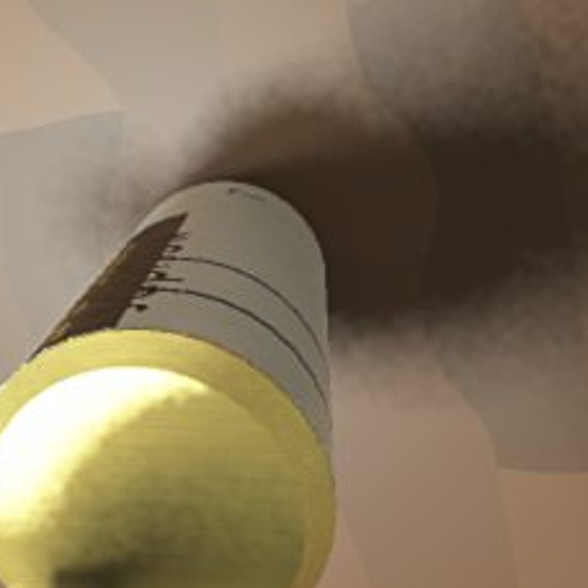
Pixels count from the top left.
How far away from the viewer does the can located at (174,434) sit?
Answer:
4.8 inches
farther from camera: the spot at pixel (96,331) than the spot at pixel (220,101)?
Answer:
no
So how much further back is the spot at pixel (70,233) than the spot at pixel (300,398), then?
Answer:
4.8 inches
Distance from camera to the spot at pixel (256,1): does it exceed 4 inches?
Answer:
yes
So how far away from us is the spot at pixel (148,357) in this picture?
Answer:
4.7 inches
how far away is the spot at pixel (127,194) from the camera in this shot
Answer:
9.8 inches
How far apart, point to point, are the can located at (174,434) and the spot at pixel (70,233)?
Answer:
5.6 inches
